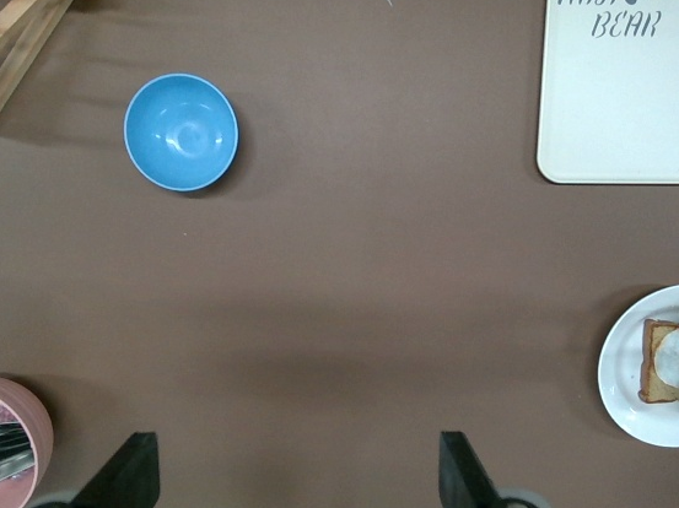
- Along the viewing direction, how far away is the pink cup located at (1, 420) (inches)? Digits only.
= 24.6
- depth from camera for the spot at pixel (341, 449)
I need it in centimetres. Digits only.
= 66.5
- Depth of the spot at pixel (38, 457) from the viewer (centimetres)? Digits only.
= 57.6
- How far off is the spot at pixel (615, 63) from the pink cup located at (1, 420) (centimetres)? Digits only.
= 92.6
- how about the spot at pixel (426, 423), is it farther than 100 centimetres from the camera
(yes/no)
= no
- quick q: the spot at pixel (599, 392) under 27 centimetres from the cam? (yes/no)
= no
